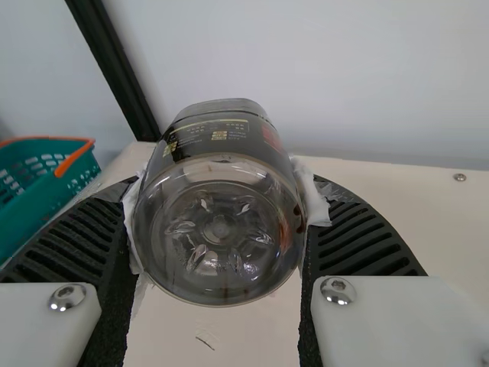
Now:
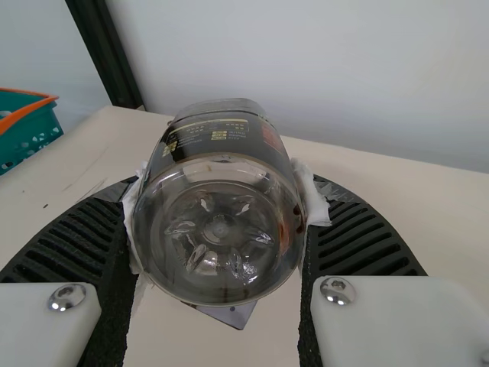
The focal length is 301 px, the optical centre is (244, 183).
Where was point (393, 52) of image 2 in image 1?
[355, 84]
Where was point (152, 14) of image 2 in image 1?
[167, 68]
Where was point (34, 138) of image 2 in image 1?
[81, 176]
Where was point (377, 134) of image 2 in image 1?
[354, 143]
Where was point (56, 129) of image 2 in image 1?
[95, 167]
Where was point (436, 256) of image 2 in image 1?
[399, 228]
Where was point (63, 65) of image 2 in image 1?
[88, 111]
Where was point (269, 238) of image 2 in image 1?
moved
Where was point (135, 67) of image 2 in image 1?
[154, 108]
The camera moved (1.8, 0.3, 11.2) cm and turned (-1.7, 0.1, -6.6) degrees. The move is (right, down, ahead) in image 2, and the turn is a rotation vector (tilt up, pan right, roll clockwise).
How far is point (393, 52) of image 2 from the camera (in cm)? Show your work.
Match in image 1: (355, 84)
Lens distortion: small
Without the rotation = (355, 84) rotated by (1.7, -0.1, 6.6) degrees = (367, 88)
Disparity in y = 88 - 52 = 36 px
Pixels from centre = 88 - 183 = -95 px
Depth = (focal length * move down - pixels from centre * move ahead) / disparity = (301 * 0.3 - (-95) * 11.2) / 36 = (90.3 - (-1064)) / 36 = 1154.3 / 36 = 32.1 cm
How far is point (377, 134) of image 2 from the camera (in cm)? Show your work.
Match in image 1: (354, 143)
Lens distortion: small
Without the rotation = (354, 143) rotated by (1.7, -0.1, 6.6) degrees = (358, 147)
Disparity in x = 358 - 377 = -19 px
Pixels from centre = 358 - 244 = 114 px
Depth = (focal length * move right - pixels from centre * move ahead) / disparity = (301 * 1.8 - 114 * 11.2) / (-19) = (541.8 - 1276.8) / (-19) = -735 / (-19) = 38.7 cm
